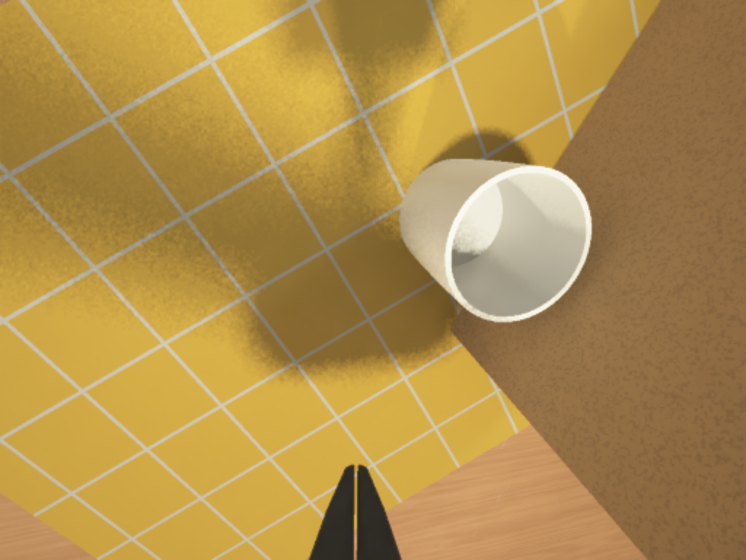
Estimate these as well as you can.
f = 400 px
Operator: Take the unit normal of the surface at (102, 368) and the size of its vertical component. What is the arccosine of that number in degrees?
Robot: 0
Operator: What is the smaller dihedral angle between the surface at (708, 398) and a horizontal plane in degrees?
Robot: 90
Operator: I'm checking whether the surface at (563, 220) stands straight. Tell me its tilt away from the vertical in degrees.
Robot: 0
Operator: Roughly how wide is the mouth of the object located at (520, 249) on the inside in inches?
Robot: 1.9
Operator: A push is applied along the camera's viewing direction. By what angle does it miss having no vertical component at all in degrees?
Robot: 66
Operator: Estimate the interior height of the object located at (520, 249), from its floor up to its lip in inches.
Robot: 2.1
